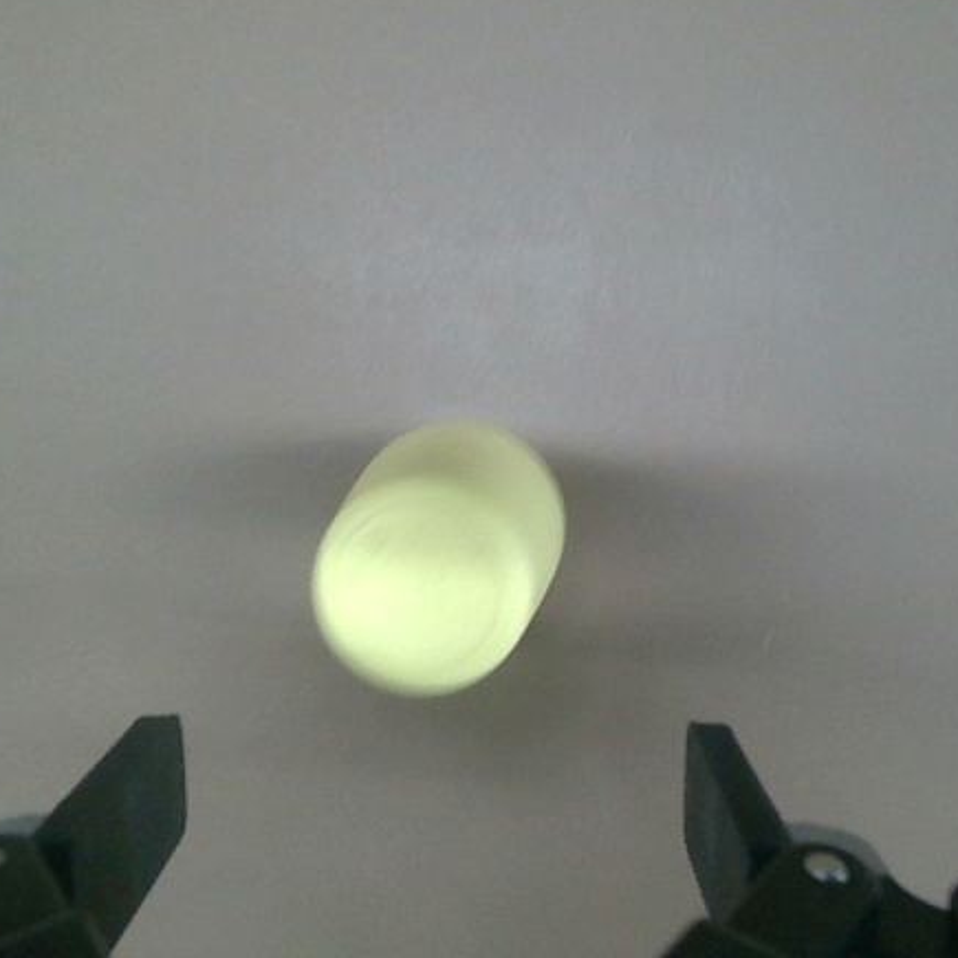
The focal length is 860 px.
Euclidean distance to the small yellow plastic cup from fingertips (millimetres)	60
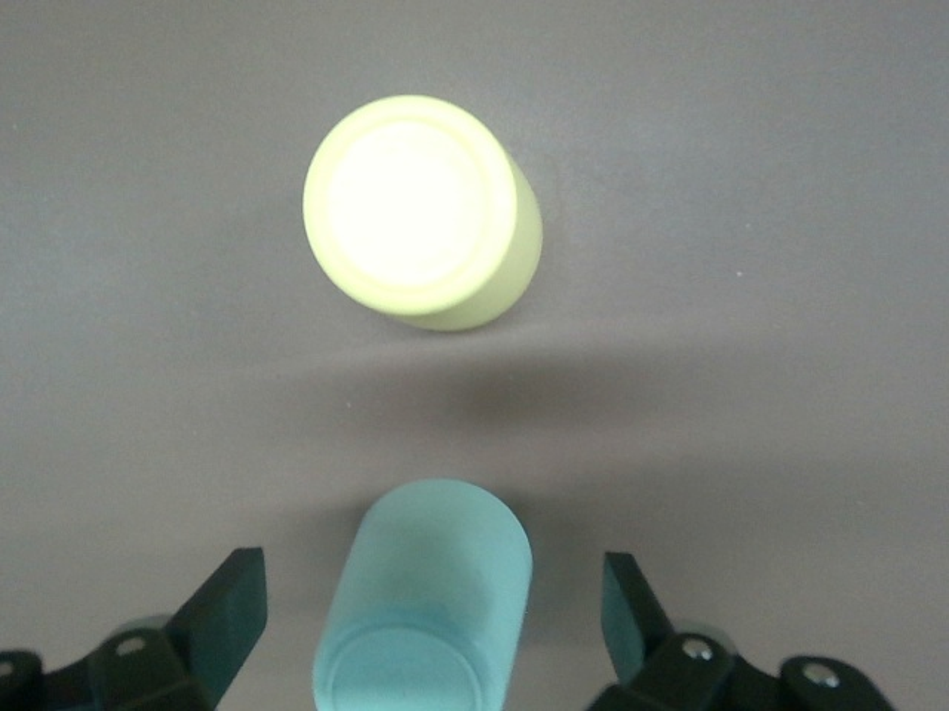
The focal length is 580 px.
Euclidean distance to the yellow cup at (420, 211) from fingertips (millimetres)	99
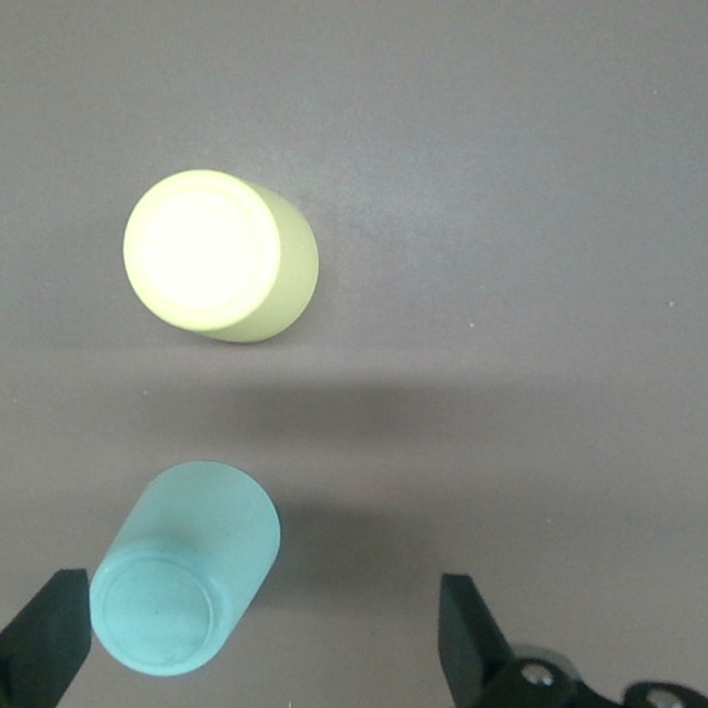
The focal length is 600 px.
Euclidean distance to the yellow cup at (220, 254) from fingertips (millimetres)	112
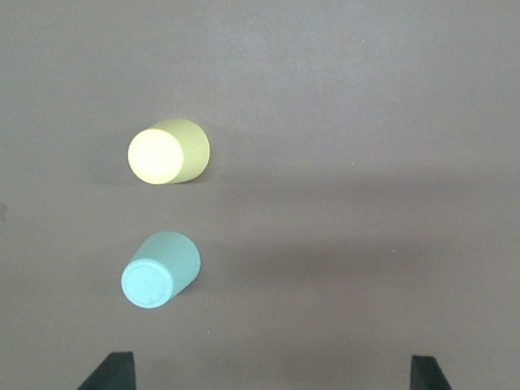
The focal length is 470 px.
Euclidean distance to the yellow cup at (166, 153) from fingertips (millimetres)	352
